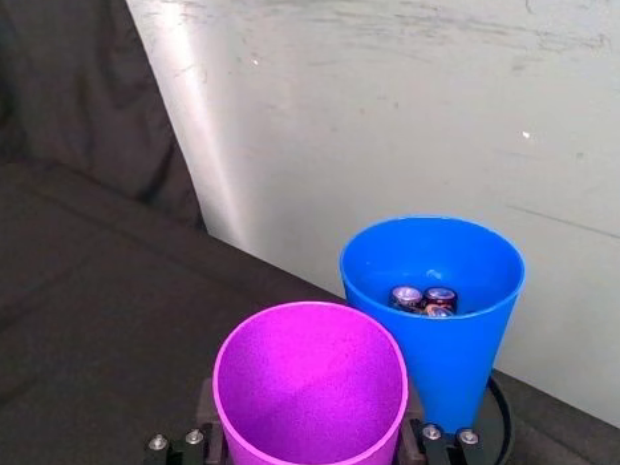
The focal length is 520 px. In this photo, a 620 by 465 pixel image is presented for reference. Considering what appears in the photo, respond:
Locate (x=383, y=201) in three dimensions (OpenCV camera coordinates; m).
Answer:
(0.101, -0.044, 0.745)

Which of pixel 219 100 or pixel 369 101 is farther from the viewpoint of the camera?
pixel 219 100

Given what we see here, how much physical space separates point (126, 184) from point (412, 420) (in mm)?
788

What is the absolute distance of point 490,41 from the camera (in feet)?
1.731

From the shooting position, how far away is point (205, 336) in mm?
419

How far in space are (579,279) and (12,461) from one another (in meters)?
0.572

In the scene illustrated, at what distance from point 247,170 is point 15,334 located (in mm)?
558

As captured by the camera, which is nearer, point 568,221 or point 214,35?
point 568,221

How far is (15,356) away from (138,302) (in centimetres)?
11.0

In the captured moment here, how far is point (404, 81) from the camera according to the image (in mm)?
618

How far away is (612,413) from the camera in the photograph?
2.187 ft

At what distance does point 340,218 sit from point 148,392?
1.640 ft

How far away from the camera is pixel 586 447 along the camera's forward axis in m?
0.316

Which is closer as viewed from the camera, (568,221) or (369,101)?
(568,221)

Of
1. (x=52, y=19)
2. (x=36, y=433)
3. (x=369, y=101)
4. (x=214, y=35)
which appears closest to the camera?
(x=36, y=433)

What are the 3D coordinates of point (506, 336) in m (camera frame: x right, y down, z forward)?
(0.262, 0.139, 0.720)

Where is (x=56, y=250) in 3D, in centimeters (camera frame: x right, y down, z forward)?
(-27.3, 1.9, 54.2)

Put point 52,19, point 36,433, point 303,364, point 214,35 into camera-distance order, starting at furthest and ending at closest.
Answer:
point 214,35, point 52,19, point 36,433, point 303,364

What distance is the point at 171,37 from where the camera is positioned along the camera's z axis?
880 mm

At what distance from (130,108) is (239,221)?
33.6 centimetres

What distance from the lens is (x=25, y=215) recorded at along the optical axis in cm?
61.1

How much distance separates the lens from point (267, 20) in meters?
0.716

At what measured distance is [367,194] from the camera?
29.90 inches
